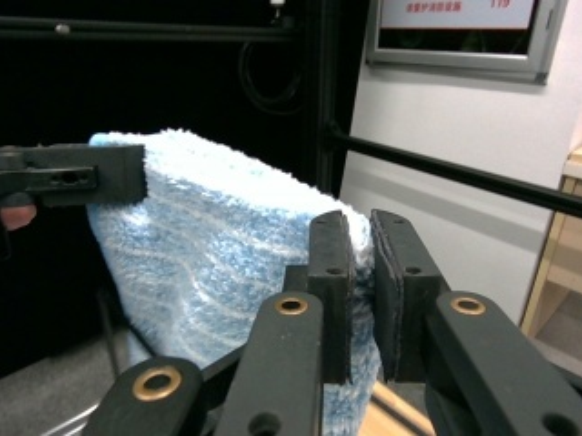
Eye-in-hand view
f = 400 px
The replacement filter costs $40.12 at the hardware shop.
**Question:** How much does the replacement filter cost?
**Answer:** The replacement filter costs $40.12.

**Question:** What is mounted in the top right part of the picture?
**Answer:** It is a sign with red writing in a grey frame.

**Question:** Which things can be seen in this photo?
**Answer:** There are black gripper jaws, a fluffy piece of fabric, black metal bars, a framed sign on a pale wall, and part of a wooden shelf.

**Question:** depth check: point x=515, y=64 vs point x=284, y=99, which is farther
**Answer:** That's point x=284, y=99.

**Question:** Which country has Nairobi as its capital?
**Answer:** Nairobi is the capital of Kenya.

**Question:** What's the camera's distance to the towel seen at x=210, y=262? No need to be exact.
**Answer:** Its depth is about 157 mm.

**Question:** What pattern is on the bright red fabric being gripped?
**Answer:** The fabric is light blue and white, not red.

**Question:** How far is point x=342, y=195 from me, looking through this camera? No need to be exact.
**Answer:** Somewhere near 1758 mm.

